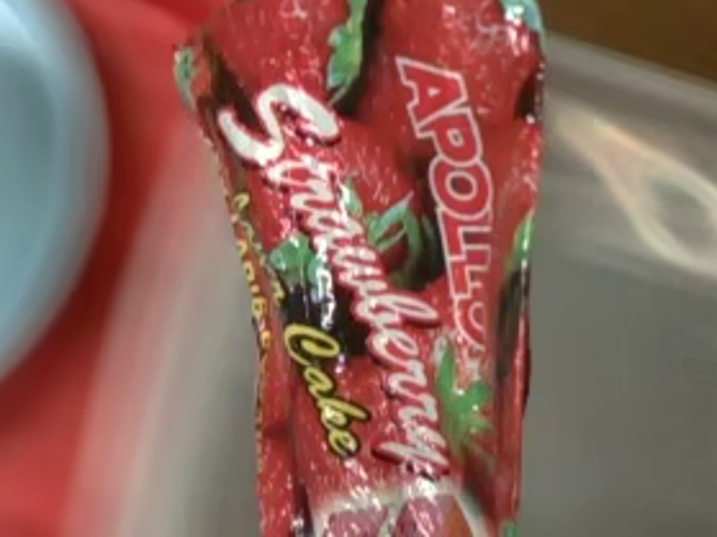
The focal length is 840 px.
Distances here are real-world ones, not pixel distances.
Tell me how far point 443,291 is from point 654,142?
230 mm

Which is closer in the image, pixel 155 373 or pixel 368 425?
pixel 368 425

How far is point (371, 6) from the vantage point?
97 mm

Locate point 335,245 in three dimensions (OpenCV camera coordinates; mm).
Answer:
(-2, -3, 102)

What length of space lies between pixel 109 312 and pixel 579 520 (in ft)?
0.529

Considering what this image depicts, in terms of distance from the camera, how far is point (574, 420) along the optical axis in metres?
0.271

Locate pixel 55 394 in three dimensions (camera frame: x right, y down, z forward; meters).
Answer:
(-0.086, 0.037, 0.256)

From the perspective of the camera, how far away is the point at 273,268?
107 mm

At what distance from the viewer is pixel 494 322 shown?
0.299 ft

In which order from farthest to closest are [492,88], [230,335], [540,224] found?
1. [540,224]
2. [230,335]
3. [492,88]

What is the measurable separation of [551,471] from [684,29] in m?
0.175

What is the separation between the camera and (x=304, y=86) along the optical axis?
0.337 feet

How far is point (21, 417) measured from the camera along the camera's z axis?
254 mm

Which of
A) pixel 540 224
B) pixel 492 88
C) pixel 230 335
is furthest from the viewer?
pixel 540 224

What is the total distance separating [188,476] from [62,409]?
41 mm

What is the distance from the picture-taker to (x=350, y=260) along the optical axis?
10.1 centimetres

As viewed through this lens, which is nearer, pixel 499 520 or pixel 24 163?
pixel 499 520

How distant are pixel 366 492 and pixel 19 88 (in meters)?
0.203

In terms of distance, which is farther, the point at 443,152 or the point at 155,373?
the point at 155,373

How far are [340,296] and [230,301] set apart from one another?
0.528 ft

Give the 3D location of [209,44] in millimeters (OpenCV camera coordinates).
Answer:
(-18, -28, 112)

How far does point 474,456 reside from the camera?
0.093 m

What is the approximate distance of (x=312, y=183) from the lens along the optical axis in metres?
0.103
